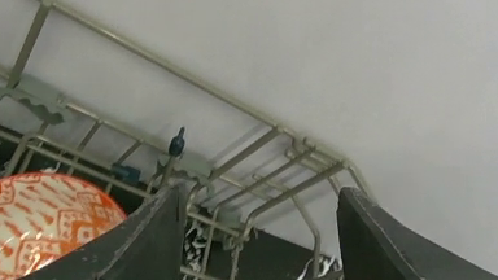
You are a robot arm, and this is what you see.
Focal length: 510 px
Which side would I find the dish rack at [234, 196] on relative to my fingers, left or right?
Left

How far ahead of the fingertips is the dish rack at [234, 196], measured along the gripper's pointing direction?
133 mm

